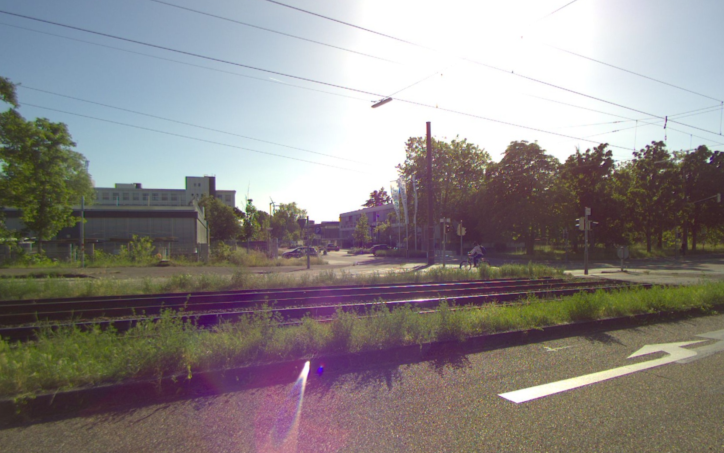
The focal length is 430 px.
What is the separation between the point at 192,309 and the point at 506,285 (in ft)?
32.8

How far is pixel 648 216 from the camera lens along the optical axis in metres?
53.2

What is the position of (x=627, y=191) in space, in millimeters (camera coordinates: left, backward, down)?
(-29298, -47165, -3683)

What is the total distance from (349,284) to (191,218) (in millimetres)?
35093

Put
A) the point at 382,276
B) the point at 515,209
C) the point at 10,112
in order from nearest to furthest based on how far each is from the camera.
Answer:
the point at 382,276, the point at 10,112, the point at 515,209

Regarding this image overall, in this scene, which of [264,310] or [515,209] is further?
[515,209]

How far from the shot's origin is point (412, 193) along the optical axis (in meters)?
64.0

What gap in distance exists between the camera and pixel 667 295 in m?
9.12

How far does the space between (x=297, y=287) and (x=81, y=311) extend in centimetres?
528

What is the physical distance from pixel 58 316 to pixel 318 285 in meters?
6.88

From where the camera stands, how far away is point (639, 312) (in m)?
8.25

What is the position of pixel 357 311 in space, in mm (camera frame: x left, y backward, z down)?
(93, -9178, 1752)

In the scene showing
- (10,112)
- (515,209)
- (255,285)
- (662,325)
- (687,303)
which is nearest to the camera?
(662,325)

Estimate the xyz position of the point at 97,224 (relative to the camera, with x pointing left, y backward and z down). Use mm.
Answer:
(25388, -41599, -128)

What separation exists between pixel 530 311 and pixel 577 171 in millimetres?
44947

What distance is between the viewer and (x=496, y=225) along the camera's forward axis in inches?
1901

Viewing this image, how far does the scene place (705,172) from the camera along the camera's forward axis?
56.4 meters

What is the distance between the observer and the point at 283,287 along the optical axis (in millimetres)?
12584

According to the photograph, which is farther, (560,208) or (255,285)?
(560,208)

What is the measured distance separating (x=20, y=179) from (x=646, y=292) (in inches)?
1152

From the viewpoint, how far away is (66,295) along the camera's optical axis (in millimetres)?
9994

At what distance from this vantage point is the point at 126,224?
139 feet

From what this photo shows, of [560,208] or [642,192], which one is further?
[642,192]
